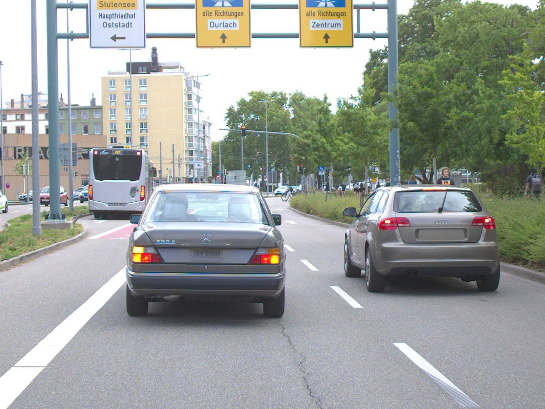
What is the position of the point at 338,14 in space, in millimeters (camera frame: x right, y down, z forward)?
(2087, -5940, 36723)

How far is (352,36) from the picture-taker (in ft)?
121

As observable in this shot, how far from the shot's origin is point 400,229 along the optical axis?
14.7 m

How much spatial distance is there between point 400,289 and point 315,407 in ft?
24.6

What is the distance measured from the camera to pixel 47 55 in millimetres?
30756

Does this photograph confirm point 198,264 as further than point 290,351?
Yes

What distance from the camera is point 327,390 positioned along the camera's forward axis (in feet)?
27.5

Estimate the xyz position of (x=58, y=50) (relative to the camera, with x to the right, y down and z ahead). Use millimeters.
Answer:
(-6571, -4710, 35836)

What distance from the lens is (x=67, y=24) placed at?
118 feet

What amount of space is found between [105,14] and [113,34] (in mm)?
668

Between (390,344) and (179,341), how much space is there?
195 cm

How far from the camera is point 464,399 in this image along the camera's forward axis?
8.18 metres

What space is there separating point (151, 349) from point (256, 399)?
95.1 inches

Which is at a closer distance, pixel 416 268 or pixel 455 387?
pixel 455 387

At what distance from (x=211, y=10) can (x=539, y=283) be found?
21341 millimetres

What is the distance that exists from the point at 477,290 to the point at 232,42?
21.7m

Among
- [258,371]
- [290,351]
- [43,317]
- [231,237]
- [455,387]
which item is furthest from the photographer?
[43,317]

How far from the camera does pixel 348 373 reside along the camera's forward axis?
9.07 meters

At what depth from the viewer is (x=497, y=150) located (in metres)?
64.7

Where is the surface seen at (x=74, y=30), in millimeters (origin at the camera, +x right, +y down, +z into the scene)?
(-6091, -5322, 35908)

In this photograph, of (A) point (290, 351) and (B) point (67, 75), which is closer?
(A) point (290, 351)

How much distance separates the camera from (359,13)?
36840mm

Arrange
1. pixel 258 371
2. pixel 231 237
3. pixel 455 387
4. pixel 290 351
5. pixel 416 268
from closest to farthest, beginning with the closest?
pixel 455 387, pixel 258 371, pixel 290 351, pixel 231 237, pixel 416 268
